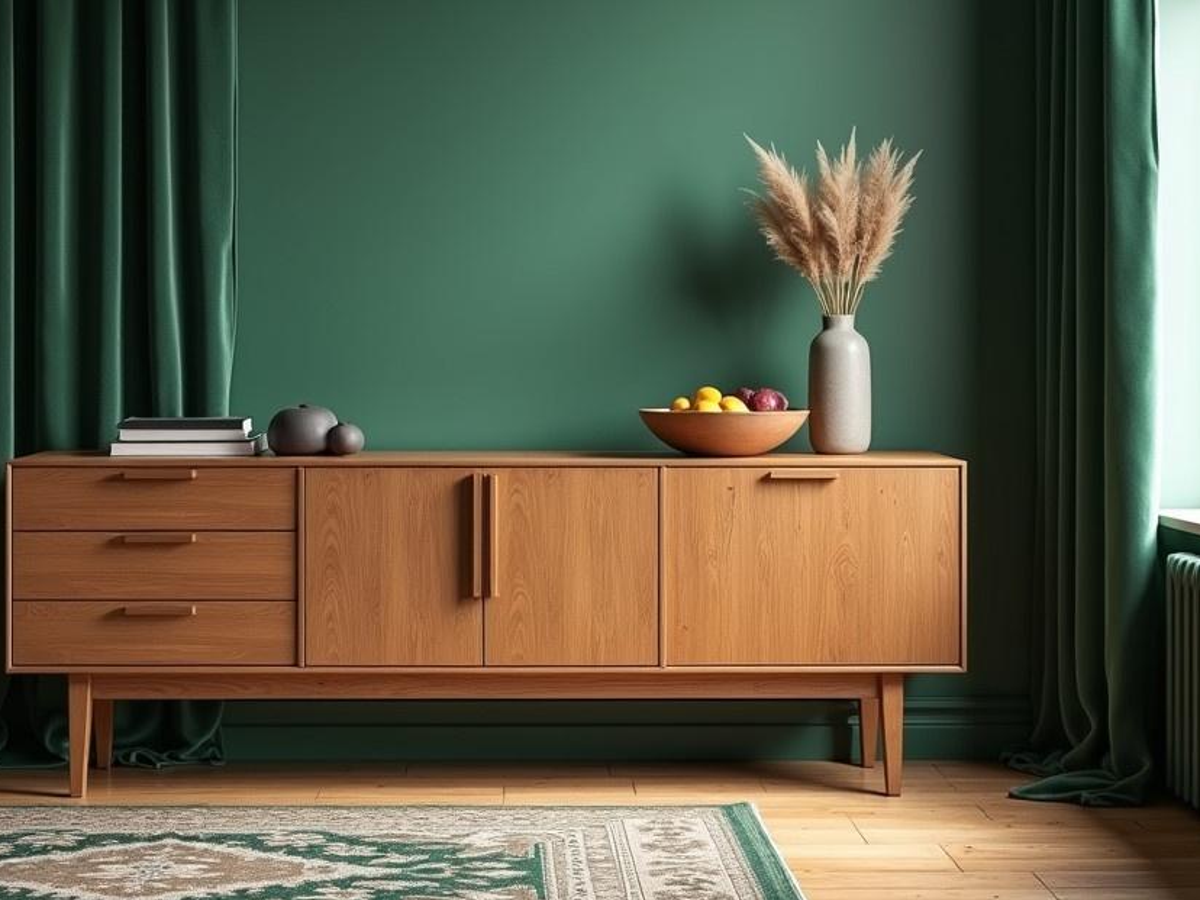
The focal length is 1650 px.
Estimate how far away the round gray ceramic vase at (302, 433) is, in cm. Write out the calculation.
Endpoints: (268, 423), (338, 423)
Real size ≈ 15.3 cm
Size in pixels = 338 - 268 = 70 px
Distance = focal length * real size / size in pixels = 1650 * 15.3 / 70 = 360.6 cm
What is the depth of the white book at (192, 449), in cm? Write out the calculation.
Endpoints: (110, 451), (256, 448)
Real size ≈ 31.9 cm
Size in pixels = sqrt((256 - 110)^2 + (451 - 448)^2) = 146 px
Distance = focal length * real size / size in pixels = 1650 * 31.9 / 146 = 360.5 cm
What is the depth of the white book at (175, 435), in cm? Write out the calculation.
Endpoints: (117, 435), (250, 435)
Real size ≈ 29.1 cm
Size in pixels = 250 - 117 = 133 px
Distance = focal length * real size / size in pixels = 1650 * 29.1 / 133 = 361.0 cm
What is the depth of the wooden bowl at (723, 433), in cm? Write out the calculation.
Endpoints: (640, 418), (807, 419)
Real size ≈ 36.6 cm
Size in pixels = sqrt((807 - 640)^2 + (419 - 418)^2) = 167 px
Distance = focal length * real size / size in pixels = 1650 * 36.6 / 167 = 361.6 cm
